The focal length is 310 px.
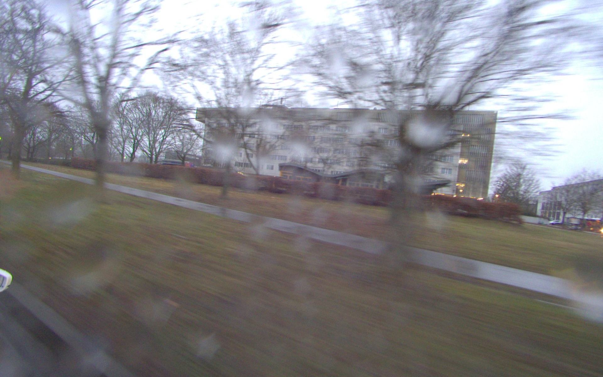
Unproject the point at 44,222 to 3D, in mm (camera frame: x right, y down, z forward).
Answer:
(-5360, 505, 6430)

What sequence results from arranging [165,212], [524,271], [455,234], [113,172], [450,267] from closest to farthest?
1. [450,267]
2. [524,271]
3. [165,212]
4. [455,234]
5. [113,172]

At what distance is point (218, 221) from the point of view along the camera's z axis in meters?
9.90

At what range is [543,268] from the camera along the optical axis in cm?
788

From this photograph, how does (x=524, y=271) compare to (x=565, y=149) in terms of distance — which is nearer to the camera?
(x=524, y=271)

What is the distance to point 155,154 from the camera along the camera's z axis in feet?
171

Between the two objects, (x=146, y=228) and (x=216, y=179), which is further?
(x=216, y=179)

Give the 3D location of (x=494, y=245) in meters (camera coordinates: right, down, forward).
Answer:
(8.38, 2.02, 13.53)

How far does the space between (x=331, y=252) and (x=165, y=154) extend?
60911 millimetres

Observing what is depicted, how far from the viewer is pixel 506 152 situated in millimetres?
12663

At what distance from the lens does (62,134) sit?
2520cm

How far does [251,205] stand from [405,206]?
46.5ft

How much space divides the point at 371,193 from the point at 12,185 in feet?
94.1

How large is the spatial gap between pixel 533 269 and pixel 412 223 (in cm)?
456

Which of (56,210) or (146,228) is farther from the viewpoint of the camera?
(56,210)

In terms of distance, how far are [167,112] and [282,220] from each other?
529 inches

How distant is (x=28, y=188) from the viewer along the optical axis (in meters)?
12.7

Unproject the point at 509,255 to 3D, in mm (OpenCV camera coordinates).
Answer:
(6708, 1834, 10050)

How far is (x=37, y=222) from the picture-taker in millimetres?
6235

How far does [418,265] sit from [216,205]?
11.5 meters

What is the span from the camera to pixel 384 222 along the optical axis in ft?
56.6

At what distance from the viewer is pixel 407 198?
5408 mm

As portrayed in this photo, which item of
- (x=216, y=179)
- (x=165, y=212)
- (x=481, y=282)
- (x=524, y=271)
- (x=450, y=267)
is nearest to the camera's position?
(x=481, y=282)
